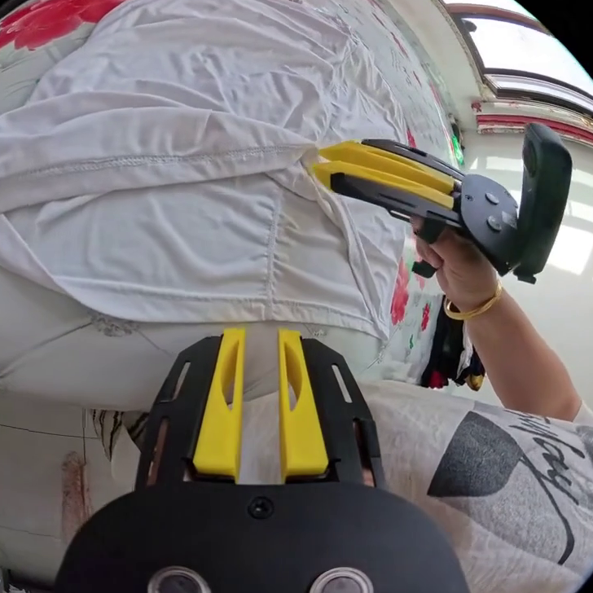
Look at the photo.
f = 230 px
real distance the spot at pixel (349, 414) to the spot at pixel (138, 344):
0.110 m
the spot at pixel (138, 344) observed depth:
0.102 m
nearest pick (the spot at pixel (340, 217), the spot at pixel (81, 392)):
the spot at pixel (81, 392)
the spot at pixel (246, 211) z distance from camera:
0.144 m
